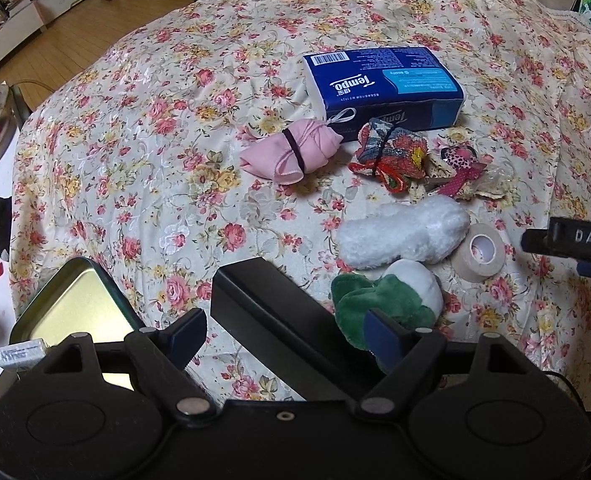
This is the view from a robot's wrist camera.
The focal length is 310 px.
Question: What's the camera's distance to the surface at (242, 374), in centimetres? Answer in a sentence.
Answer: Along the camera's viewing axis, the surface at (242, 374) is 24.6 centimeters out.

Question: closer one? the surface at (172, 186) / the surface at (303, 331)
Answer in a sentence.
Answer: Comparing how far the surface at (172, 186) and the surface at (303, 331) are from the camera, the nearer is the surface at (303, 331).

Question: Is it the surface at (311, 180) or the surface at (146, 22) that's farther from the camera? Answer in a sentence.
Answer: Between the surface at (311, 180) and the surface at (146, 22), the object deeper in the scene is the surface at (146, 22).

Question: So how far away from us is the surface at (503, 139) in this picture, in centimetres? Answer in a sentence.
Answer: The surface at (503, 139) lies at roughly 30.6 centimeters from the camera.

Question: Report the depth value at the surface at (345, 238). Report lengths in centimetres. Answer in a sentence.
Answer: In this image, the depth of the surface at (345, 238) is roughly 25.0 centimeters.

